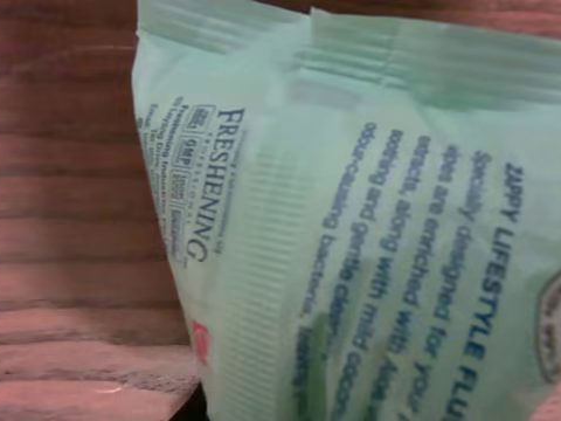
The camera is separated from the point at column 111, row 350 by 9.7 cm.
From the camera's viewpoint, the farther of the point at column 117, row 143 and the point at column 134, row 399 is the point at column 134, row 399.
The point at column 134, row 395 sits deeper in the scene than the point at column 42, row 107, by 2.5 cm.
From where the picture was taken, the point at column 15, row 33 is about 7.3 cm away.
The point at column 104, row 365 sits 9.8 cm from the camera.
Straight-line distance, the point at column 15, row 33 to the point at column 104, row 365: 7.7 cm.
